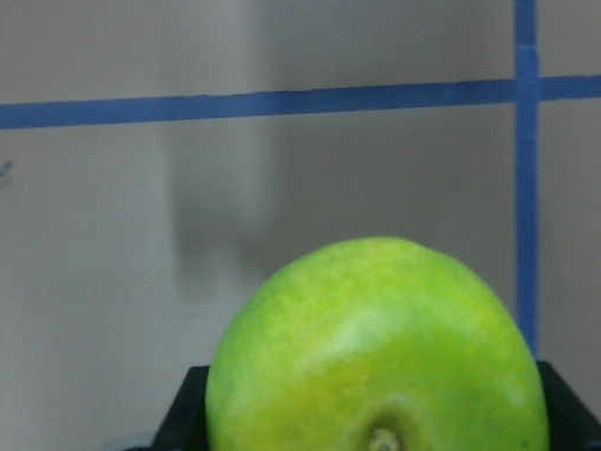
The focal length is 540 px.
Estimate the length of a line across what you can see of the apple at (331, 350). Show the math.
Physical span ≈ 7.8 cm
Opposite edges: (217, 350), (529, 350)
Span in the image = 529 - 217 = 312 px
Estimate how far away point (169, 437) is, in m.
0.114
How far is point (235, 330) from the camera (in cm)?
13.8
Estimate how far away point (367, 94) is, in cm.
22.5
